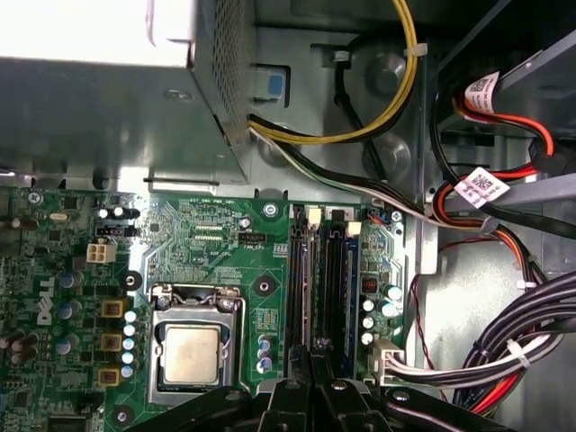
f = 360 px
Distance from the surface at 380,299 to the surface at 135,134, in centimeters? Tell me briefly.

Somewhere around 15.0 cm.

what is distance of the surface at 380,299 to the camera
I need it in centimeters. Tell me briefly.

Approximately 19.8 cm.

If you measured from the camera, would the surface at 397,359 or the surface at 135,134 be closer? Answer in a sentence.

I'd say the surface at 135,134.

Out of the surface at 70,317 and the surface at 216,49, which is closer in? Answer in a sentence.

Pretty sure it's the surface at 216,49.

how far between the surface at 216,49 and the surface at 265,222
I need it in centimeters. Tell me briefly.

Just about 12.5 cm.

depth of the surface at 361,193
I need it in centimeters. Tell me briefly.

20.8 cm.

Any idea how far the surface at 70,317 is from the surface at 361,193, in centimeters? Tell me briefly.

Looks like 17.8 cm.

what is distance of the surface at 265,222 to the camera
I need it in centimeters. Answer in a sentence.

The camera is 20.4 cm from the surface at 265,222.

